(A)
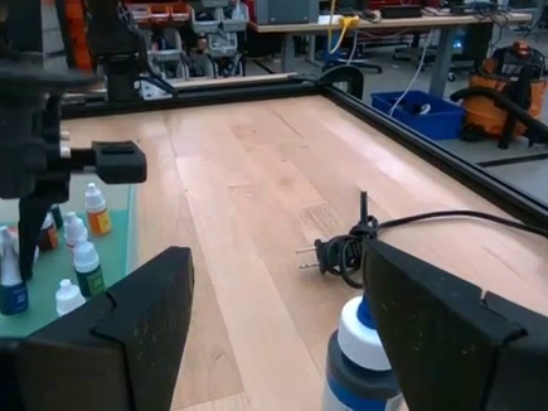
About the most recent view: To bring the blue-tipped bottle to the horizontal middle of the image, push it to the right.
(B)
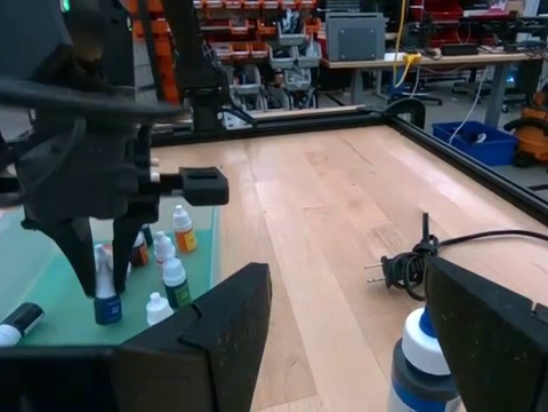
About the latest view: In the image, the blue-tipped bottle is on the left.
